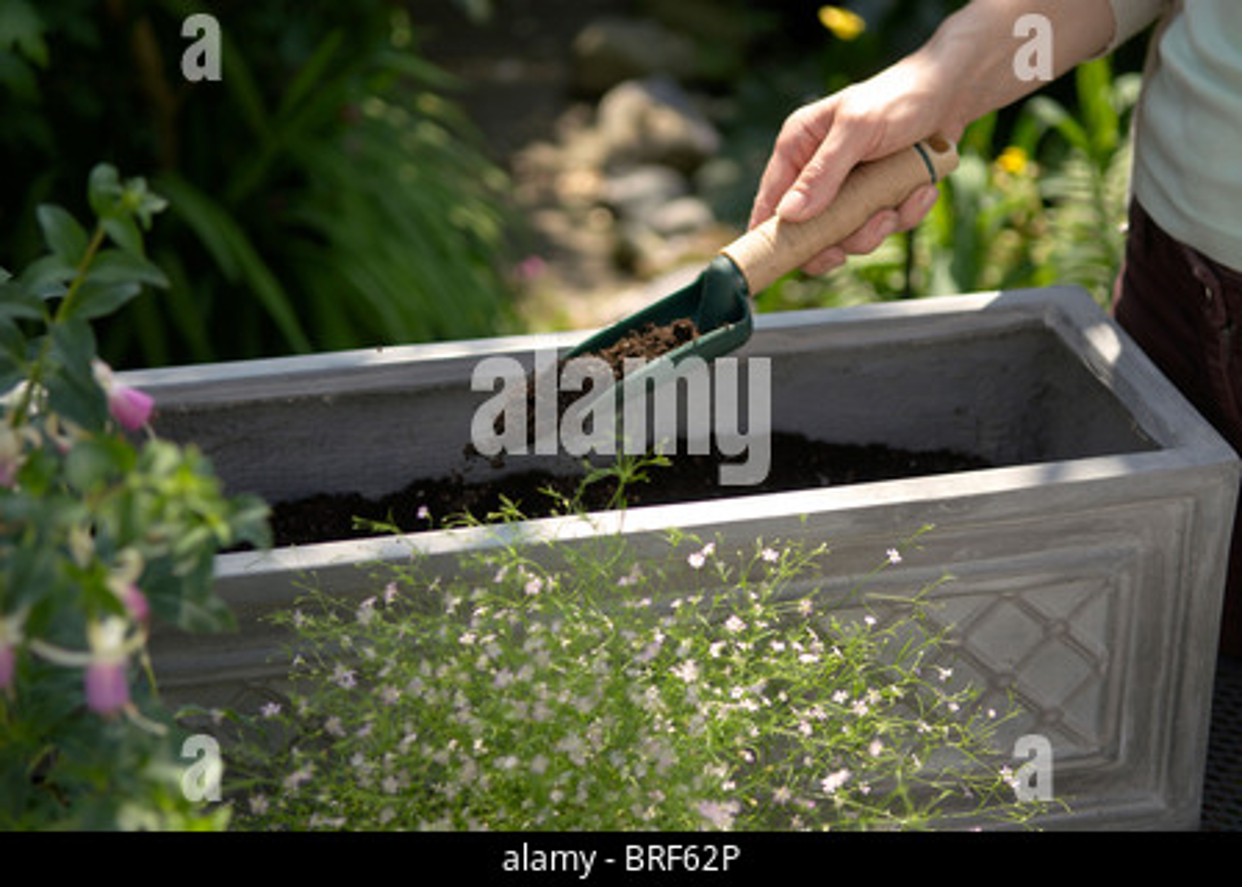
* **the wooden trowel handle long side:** 0.4 ft
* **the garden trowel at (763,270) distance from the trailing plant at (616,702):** 1.0 ft
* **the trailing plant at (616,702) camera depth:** 3.3 ft
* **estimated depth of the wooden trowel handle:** 4.0 ft
